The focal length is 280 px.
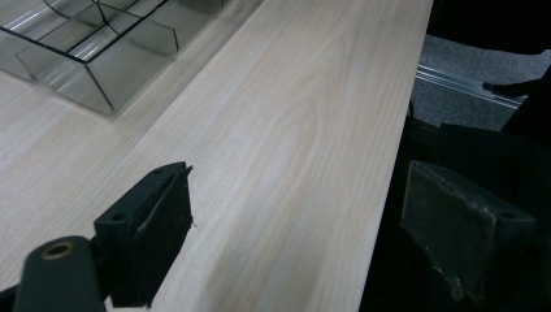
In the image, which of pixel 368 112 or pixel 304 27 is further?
pixel 304 27

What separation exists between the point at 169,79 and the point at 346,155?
0.13 m

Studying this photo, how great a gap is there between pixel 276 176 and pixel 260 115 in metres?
0.04

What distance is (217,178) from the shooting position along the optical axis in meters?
0.15

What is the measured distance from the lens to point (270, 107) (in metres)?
0.18

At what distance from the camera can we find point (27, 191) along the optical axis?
14.2cm

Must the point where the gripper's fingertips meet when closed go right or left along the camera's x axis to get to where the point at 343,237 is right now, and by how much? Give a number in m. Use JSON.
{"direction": "right", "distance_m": 0.024}

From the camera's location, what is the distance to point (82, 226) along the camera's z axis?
13.5 cm

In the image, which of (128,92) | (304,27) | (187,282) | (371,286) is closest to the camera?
(187,282)

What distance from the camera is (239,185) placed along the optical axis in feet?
0.50

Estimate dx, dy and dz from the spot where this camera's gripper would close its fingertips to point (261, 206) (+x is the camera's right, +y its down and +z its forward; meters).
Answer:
(-0.017, 0.018, 0.033)

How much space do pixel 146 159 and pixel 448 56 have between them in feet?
3.88

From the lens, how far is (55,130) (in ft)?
0.53

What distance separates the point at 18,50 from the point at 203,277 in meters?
0.16

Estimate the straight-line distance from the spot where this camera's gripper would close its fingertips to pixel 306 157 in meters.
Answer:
0.05

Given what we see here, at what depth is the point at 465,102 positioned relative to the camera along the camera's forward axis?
91.6cm

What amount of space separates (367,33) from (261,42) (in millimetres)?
90

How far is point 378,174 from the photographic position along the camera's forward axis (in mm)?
162

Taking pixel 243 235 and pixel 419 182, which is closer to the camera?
pixel 419 182

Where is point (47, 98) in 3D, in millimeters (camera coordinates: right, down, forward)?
(-142, -36, 174)

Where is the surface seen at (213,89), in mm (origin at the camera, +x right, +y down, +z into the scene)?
(-41, -45, 188)

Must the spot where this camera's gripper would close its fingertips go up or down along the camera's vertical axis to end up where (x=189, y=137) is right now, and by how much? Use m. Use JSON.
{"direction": "up", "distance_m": 0.019}

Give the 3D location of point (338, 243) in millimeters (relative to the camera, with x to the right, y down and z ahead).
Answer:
(31, 43, 139)

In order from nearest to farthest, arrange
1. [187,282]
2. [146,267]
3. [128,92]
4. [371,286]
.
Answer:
[146,267] < [187,282] < [371,286] < [128,92]

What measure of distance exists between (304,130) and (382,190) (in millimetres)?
57

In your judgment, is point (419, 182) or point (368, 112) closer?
point (419, 182)

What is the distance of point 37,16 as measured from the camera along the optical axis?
0.678 ft
